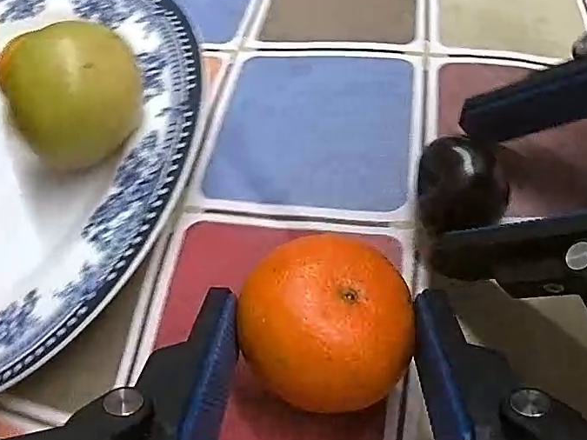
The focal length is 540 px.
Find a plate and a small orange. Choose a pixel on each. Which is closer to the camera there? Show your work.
Plate: at (49, 245), depth ≈ 15.8 cm
Small orange: at (323, 312), depth ≈ 10.6 cm
Comparison: 10.6 < 15.8
Answer: small orange
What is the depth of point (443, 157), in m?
0.14
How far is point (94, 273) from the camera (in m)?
0.14
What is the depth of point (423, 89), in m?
0.19
